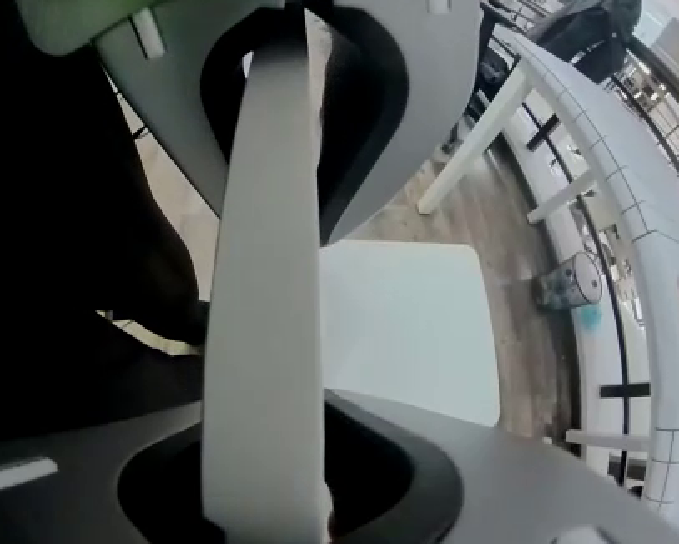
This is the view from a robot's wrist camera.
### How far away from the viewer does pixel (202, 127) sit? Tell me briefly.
Pixel (202, 127) has a depth from the camera of 54 mm.

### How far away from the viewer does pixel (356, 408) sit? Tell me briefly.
Pixel (356, 408) has a depth from the camera of 94 mm.

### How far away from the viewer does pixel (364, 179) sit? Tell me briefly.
Pixel (364, 179) has a depth from the camera of 78 mm.

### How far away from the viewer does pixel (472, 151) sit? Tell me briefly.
Pixel (472, 151) has a depth from the camera of 719 mm.

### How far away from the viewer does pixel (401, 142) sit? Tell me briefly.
Pixel (401, 142) has a depth from the camera of 68 mm.

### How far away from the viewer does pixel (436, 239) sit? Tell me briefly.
Pixel (436, 239) has a depth from the camera of 1048 mm.

